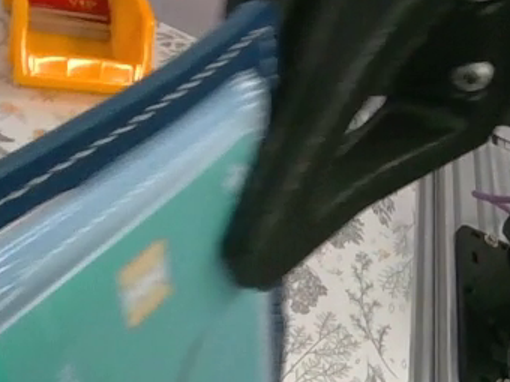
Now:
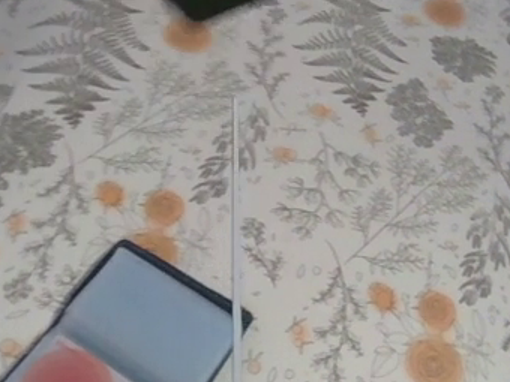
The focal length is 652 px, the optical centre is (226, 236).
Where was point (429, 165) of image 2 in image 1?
[306, 332]
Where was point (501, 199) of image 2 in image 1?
[373, 369]
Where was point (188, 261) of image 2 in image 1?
out of view
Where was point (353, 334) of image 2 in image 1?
out of view
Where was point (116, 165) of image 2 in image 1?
out of view
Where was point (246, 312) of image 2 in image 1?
out of view
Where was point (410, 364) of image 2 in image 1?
out of view
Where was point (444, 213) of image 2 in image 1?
out of view
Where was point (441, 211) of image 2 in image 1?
out of view
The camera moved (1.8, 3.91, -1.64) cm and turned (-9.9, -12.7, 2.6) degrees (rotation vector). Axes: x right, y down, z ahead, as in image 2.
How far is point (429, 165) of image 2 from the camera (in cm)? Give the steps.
Same point in image 1: (306, 332)
Lens distortion: small
Corrected for the turn = (306, 332) rotated by (9.9, 12.7, -2.6) degrees = (460, 213)
Parallax in y = 213 - 165 = 48 px
Pixels from centre = 213 - 236 = -23 px
Depth = (focal length · move down - pixels from centre · move ahead) / parallax = (652 · 3.91 - (-23) · (-1.64)) / 48 = (2549.32 - 37.72) / 48 = 2511.6 / 48 = 52.3 cm
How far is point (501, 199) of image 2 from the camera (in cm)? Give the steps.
Same point in image 1: (373, 369)
Lens distortion: small
Corrected for the turn = (373, 369) rotated by (9.9, 12.7, -2.6) degrees = (535, 249)
Parallax in y = 249 - 199 = 50 px
Pixels from centre = 249 - 236 = 13 px
Depth = (focal length · move down - pixels from centre · move ahead) / parallax = (652 · 3.91 - 13 · (-1.64)) / 50 = (2549.32 - (-21.32)) / 50 = 2570.64 / 50 = 51.4 cm
